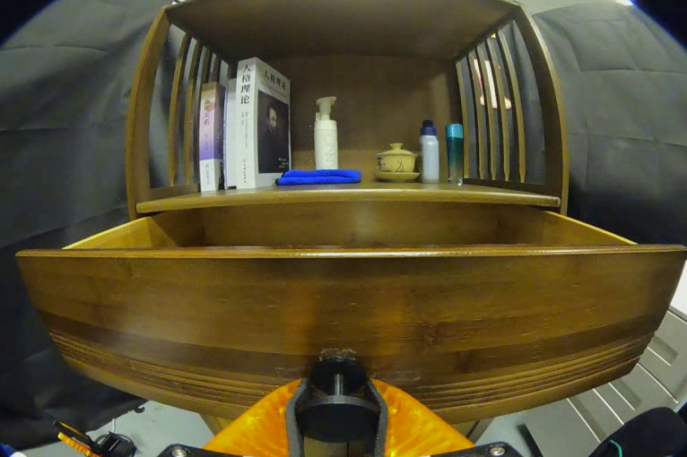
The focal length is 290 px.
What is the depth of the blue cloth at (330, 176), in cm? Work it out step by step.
Physical span ≈ 13.6 cm
Edges: (279, 178), (359, 176)
Span in pixels = √((359 - 279)² + (178 - 176)²) = 80 px
Depth = focal length × physical span / span in pixels = 290 × 13.6 / 80 = 49.3 cm
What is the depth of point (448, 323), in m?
0.135
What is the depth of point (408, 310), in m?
0.133
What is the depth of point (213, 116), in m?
0.414
